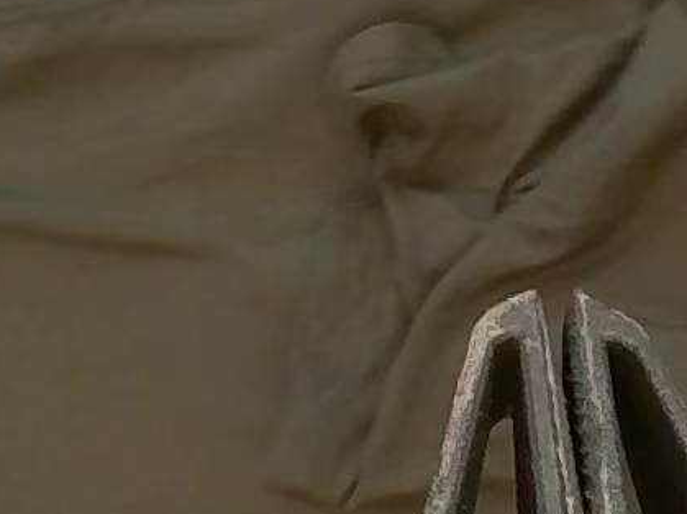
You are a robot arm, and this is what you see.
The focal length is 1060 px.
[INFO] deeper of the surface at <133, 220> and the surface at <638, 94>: The surface at <133, 220>.
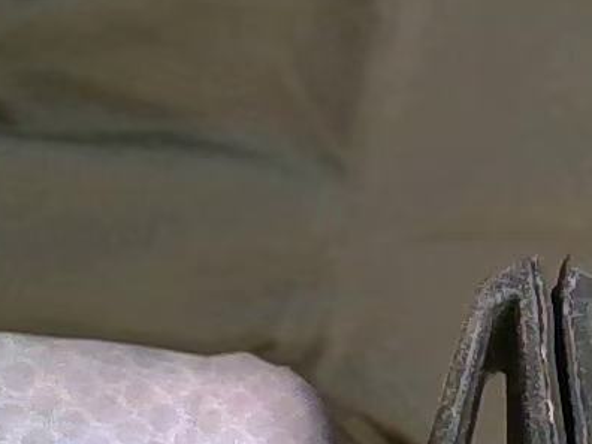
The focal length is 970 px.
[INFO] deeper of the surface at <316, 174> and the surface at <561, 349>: The surface at <316, 174>.
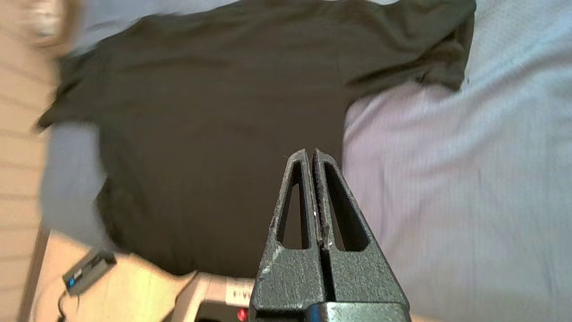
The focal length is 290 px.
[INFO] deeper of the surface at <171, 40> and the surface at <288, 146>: The surface at <171, 40>.
